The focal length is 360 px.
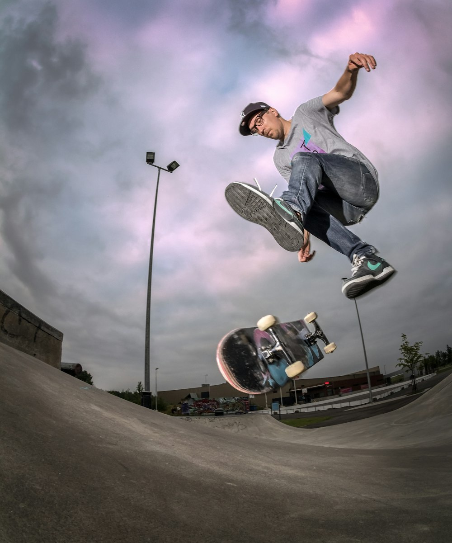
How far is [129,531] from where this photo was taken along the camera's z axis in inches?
55.7

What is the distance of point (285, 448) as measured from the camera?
13.6ft

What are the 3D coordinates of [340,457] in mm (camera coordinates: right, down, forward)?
(1198, 1947, 3729)

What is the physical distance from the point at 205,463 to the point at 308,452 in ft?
6.04

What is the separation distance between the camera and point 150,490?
1.81 meters

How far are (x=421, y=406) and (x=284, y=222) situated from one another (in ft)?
34.9

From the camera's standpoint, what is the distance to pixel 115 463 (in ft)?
6.82

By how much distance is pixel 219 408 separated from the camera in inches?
1710

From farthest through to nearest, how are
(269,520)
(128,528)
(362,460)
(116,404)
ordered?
(116,404), (362,460), (269,520), (128,528)

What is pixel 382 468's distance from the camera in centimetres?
310

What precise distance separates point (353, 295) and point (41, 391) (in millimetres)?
2921

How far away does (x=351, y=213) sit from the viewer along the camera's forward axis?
2.92 metres

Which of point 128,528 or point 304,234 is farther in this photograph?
point 304,234

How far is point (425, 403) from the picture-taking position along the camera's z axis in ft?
35.0

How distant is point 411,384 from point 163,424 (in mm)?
34460

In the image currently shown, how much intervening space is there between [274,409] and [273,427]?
109 feet

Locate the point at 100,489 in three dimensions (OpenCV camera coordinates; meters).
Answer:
(-0.59, 1.03, 1.69)

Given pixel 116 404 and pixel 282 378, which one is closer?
pixel 282 378

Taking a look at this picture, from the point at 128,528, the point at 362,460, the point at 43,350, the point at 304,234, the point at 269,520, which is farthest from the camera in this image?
the point at 43,350

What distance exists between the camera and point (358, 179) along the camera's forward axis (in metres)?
2.73

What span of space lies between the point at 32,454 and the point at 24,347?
5753 mm

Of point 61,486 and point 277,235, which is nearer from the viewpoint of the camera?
point 61,486

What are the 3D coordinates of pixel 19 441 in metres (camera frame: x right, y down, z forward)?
(-1.12, 0.92, 1.93)
